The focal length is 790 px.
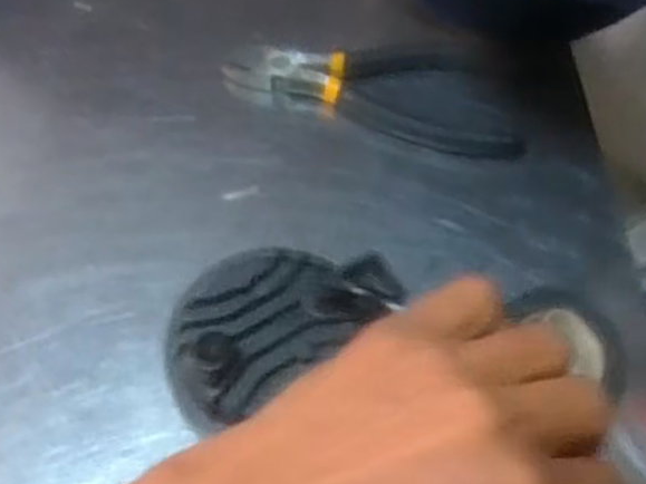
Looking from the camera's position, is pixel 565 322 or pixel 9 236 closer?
pixel 565 322

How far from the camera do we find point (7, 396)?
1.031ft

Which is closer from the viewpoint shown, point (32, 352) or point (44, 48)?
point (32, 352)

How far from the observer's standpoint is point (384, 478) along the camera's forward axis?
0.211 meters

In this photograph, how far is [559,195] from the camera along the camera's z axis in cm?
36.5

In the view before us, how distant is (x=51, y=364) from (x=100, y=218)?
0.227ft

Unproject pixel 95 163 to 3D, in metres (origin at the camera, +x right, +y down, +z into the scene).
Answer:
(-0.103, -0.036, 0.371)

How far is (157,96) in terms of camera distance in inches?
15.72

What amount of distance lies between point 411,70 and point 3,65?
20.2 centimetres

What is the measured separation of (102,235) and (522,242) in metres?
0.185

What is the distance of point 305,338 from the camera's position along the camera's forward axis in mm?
289

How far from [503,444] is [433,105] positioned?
219mm

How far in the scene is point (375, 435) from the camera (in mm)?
216

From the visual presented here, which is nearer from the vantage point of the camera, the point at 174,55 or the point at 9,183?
the point at 9,183

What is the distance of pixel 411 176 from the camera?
37.4 cm

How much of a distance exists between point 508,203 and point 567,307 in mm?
61

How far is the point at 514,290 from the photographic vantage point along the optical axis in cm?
33.4

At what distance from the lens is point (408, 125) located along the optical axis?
387 millimetres

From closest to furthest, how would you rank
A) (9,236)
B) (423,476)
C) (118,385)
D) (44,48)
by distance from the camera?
(423,476) < (118,385) < (9,236) < (44,48)

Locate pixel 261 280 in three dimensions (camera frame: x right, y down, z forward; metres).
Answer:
(-0.023, 0.014, 0.301)

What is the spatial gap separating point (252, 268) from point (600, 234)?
160 millimetres

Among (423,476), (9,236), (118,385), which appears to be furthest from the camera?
(9,236)

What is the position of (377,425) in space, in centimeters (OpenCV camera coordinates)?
(1.5, 5.0, 21.8)
